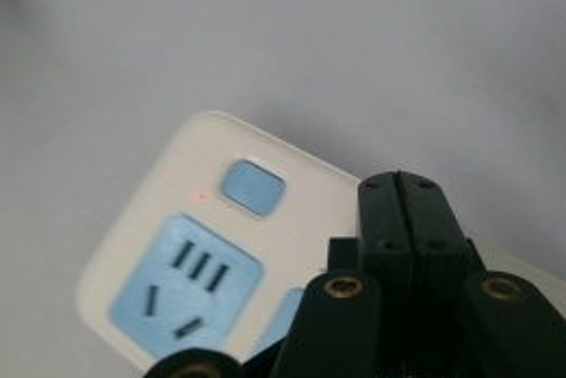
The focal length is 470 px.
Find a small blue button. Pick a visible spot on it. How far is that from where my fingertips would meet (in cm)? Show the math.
Where the fingertips would meet: at (383, 212), depth ≈ 11.2 cm
Small blue button: at (252, 185), depth ≈ 12.6 cm
Ahead = object depth − fingertip depth = 12.6 − 11.2 = 1.4 cm
Right of the fingertips ≈ -3.4 cm
Down from the fingertips ≈ -0.6 cm
Straight-line distance = √(ahead² + right² + down²) = √(1.4² + (-3.4)² + (-0.6)²) = 3.7 cm
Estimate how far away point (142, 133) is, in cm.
17.9
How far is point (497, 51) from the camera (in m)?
0.152
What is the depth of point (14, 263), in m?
0.175
